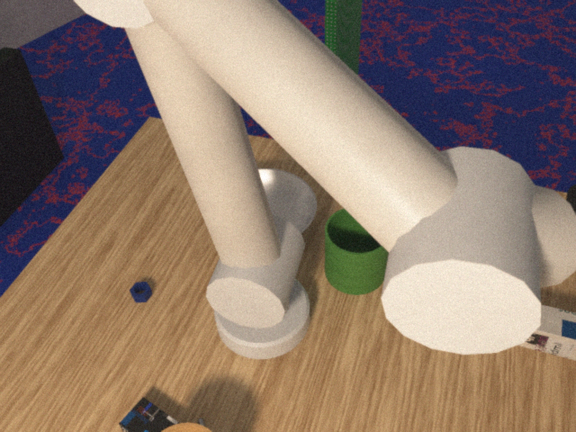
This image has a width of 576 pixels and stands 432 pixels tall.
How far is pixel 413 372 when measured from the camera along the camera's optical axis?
718 mm

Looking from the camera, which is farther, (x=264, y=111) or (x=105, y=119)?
(x=105, y=119)

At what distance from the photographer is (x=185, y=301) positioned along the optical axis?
0.807m

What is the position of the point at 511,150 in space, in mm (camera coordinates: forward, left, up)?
(2434, -929, 271)

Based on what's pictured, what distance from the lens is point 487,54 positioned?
296.3 cm

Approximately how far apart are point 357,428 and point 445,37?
2.805m

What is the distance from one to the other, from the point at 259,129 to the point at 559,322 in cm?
201.3

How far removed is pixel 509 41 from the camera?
304.0 centimetres

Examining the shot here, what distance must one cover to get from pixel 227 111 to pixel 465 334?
0.285 m

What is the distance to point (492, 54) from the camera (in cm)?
296.1

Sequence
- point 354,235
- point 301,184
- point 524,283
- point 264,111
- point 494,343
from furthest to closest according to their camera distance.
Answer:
point 301,184 > point 354,235 > point 264,111 > point 494,343 > point 524,283

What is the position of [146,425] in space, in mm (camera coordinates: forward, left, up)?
(661, 160, -236)

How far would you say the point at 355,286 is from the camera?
790 millimetres

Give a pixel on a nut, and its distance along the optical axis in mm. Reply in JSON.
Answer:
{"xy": [139, 288], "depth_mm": 817}

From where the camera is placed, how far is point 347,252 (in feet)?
2.447

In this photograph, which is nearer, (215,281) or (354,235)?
(215,281)

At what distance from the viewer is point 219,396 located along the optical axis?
27.80 inches

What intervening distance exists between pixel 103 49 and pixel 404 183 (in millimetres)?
3103
